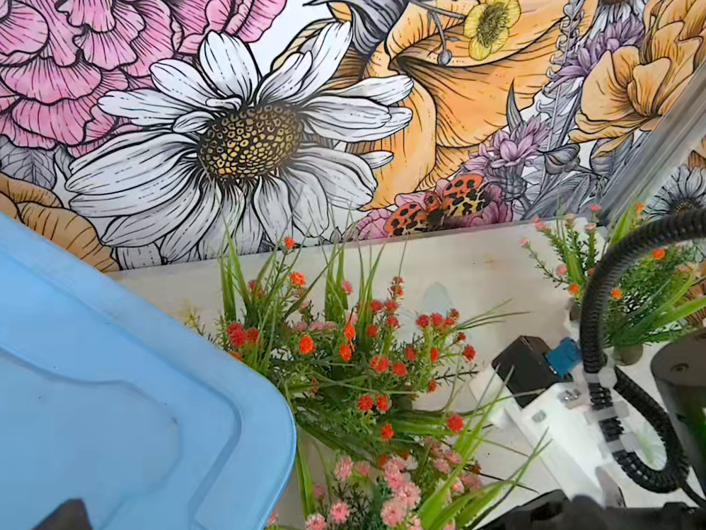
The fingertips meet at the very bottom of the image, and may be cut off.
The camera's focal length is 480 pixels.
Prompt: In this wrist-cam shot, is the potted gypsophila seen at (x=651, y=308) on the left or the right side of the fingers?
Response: right

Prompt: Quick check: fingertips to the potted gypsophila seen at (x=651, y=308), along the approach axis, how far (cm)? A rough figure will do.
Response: 30

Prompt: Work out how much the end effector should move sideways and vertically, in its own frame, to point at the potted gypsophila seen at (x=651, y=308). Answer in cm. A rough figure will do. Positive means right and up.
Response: [29, -14]

